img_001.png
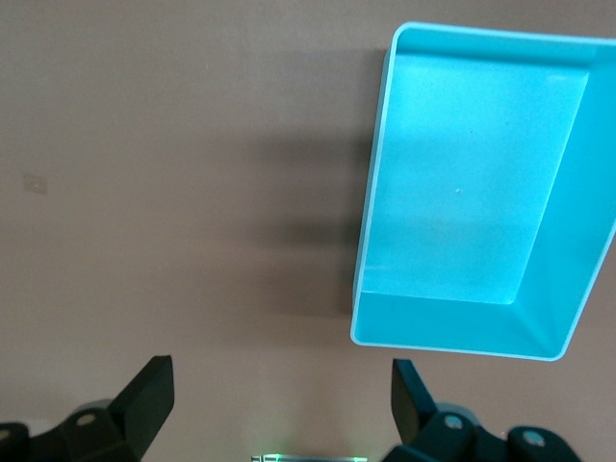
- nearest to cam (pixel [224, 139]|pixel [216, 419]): pixel [224, 139]
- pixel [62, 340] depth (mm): 553
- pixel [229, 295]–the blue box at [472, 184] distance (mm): 345
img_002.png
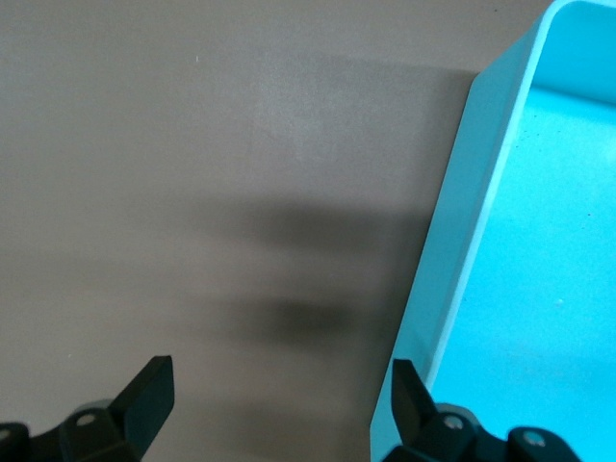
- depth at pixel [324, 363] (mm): 303
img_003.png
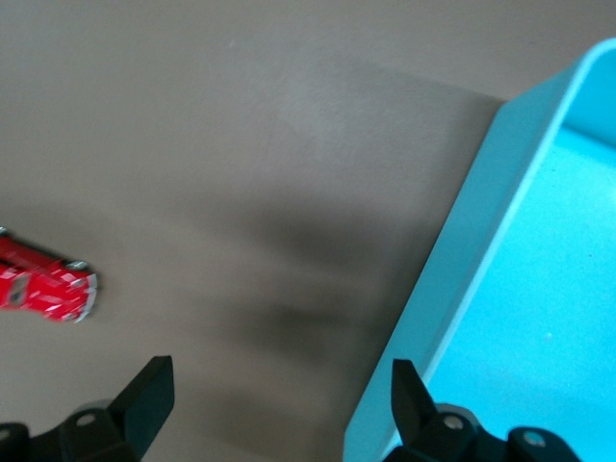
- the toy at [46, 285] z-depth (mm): 279
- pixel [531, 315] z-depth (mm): 288
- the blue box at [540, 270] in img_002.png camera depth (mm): 281
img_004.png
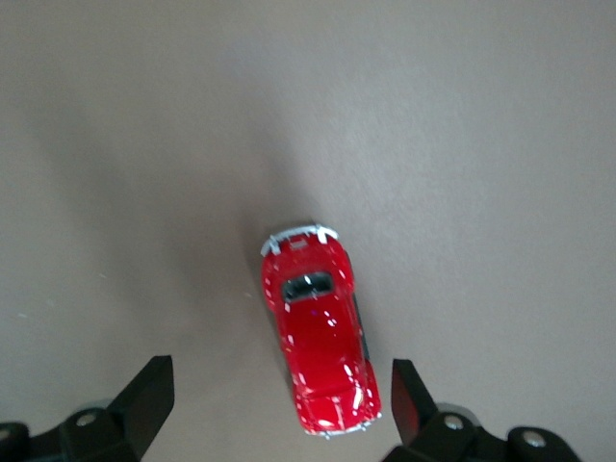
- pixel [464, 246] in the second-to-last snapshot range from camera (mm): 216
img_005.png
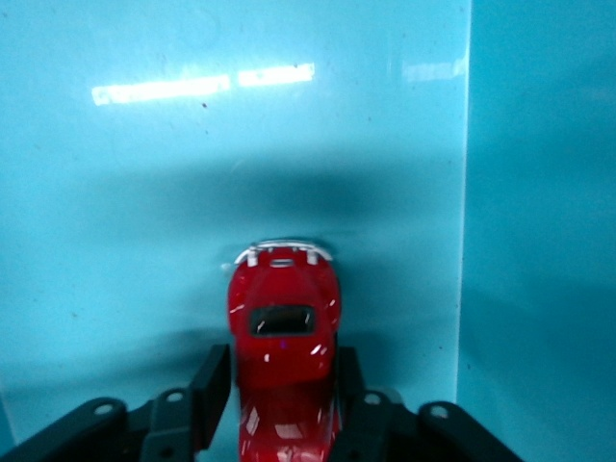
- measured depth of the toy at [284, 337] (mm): 135
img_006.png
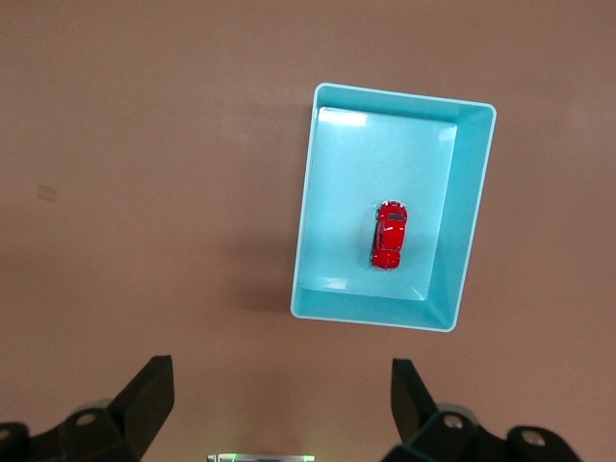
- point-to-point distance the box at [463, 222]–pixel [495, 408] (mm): 378
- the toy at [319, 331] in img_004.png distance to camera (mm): 177
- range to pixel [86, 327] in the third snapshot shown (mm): 312
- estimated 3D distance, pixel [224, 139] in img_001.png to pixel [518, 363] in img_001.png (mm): 513
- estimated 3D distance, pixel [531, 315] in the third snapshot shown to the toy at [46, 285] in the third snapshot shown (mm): 373
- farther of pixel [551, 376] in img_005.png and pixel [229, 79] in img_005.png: pixel [229, 79] in img_005.png
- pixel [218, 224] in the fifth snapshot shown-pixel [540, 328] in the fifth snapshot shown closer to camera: pixel [540, 328] in the fifth snapshot shown
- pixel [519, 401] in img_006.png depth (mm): 668
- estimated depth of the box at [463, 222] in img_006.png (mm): 533
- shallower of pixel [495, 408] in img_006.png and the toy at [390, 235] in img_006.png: toy at [390, 235] in img_006.png
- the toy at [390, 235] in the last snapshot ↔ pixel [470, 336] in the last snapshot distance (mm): 245
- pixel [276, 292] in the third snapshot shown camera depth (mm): 297
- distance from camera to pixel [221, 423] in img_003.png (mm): 321
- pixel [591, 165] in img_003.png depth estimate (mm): 266
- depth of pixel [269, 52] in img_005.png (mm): 146
